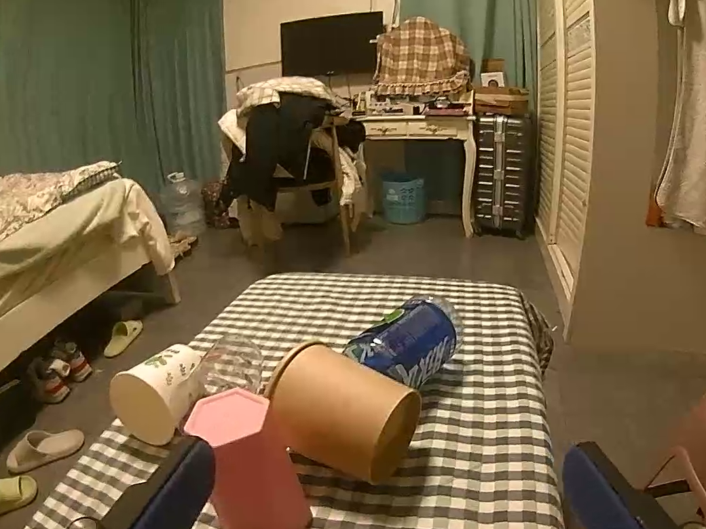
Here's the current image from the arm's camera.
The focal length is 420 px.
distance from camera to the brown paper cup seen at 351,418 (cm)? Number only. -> 25.5
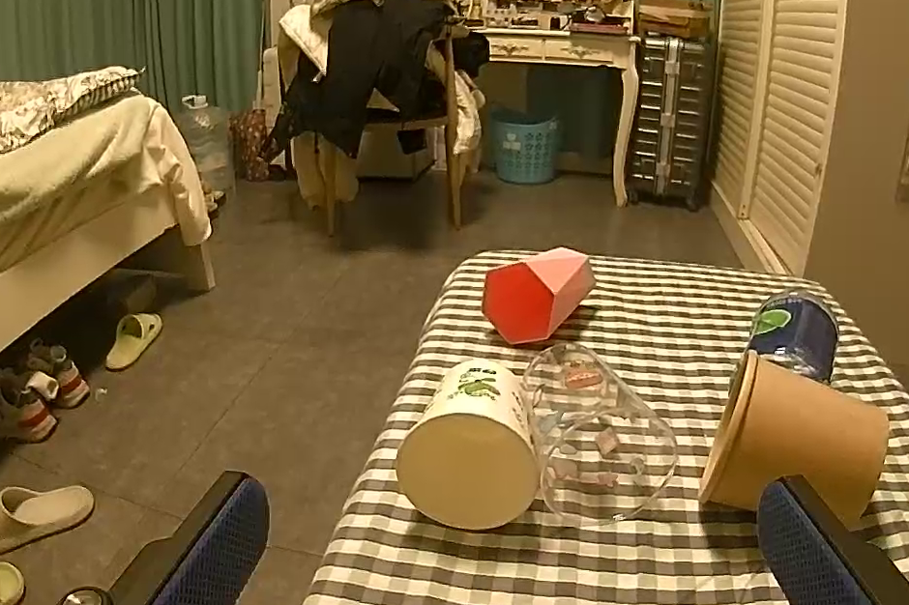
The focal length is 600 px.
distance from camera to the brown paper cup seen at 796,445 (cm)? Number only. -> 26.1
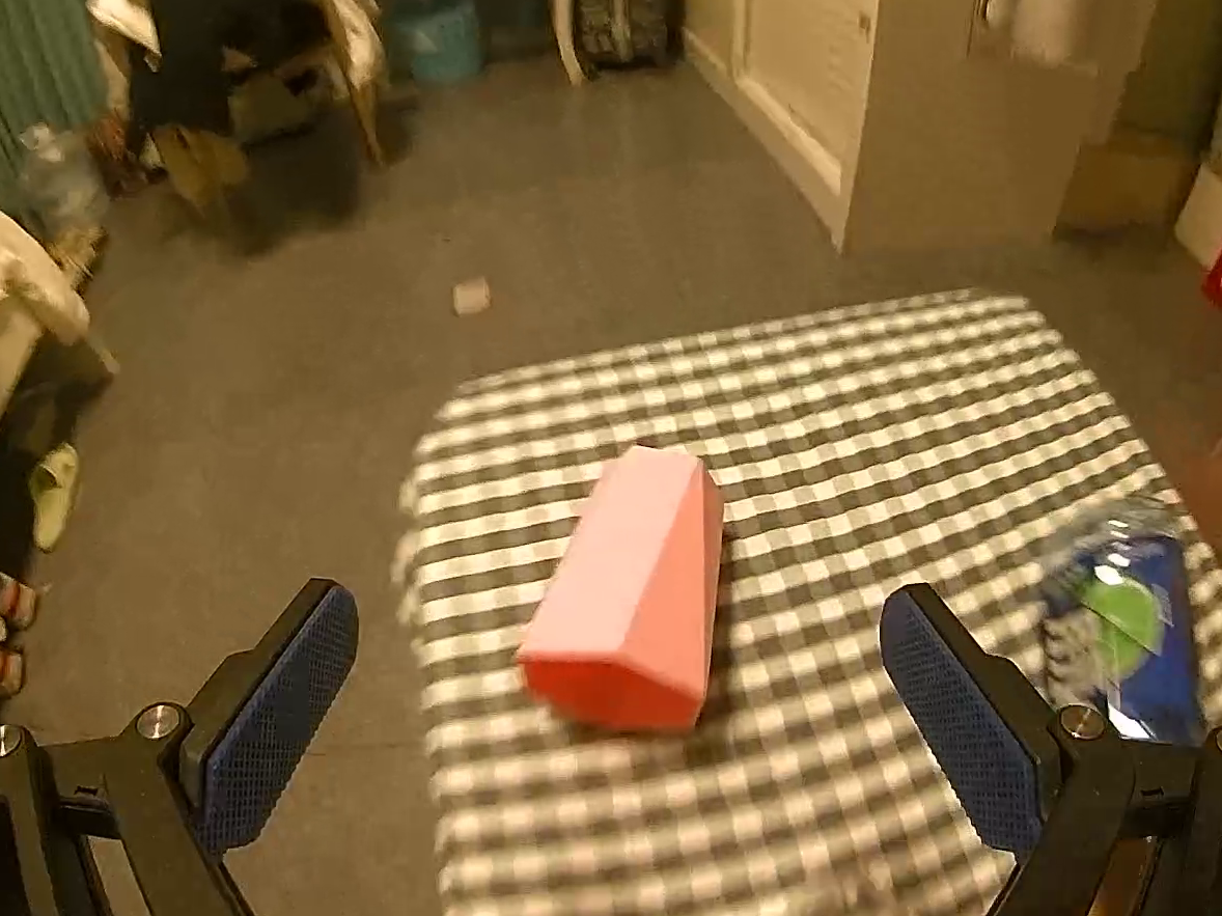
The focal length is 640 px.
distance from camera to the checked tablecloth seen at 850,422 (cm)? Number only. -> 30.5
